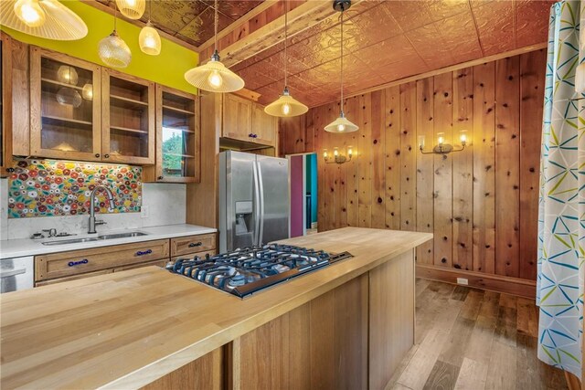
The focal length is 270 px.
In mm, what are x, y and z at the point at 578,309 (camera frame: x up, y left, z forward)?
(-732, -1830, 1731)

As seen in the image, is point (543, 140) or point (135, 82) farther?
point (135, 82)

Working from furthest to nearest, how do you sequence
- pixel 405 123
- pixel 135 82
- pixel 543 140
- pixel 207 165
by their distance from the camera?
pixel 405 123 > pixel 207 165 > pixel 135 82 > pixel 543 140

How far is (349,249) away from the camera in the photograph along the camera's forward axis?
5.65ft

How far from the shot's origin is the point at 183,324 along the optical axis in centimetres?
75

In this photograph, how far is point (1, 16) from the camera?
3.67 feet

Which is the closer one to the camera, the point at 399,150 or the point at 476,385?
the point at 476,385

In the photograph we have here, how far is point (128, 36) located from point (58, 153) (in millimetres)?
1428

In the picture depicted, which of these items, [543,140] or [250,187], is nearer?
[543,140]

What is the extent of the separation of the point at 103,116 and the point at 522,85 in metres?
4.49

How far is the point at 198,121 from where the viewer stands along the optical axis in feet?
10.7

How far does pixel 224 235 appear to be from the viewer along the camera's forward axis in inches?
118

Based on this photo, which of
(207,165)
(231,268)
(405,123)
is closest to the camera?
(231,268)

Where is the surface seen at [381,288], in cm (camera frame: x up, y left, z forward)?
(-58, -55, 168)

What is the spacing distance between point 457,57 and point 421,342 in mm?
3263

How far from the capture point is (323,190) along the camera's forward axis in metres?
4.94

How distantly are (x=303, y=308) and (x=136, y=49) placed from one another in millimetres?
3090

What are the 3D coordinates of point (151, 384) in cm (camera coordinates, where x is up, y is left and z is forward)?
(-47, 35, 67)

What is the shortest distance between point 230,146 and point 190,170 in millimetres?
869

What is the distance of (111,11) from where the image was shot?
2.61 metres

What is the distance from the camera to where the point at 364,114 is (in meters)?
4.40

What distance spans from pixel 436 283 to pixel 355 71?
3.07 meters

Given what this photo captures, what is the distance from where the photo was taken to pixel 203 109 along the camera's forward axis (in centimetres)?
325
